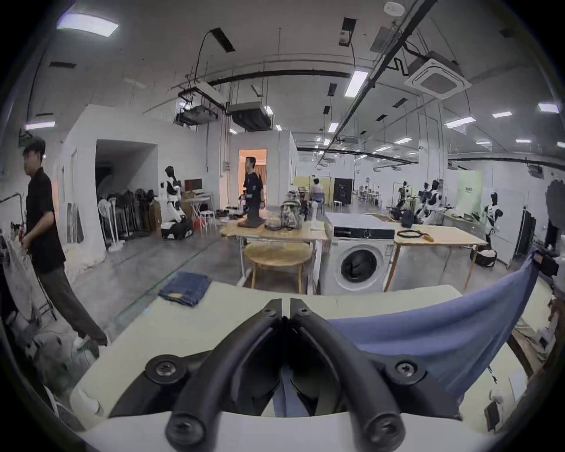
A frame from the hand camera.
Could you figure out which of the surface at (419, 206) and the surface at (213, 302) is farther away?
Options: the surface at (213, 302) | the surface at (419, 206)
the surface at (419, 206)
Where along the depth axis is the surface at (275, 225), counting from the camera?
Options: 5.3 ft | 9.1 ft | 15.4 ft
5.3 ft
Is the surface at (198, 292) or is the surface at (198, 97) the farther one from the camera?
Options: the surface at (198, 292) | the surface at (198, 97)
the surface at (198, 97)
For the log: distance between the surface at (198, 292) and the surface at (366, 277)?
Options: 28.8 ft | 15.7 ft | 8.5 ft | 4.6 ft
4.6 ft
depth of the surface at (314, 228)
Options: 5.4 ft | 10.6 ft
5.4 ft
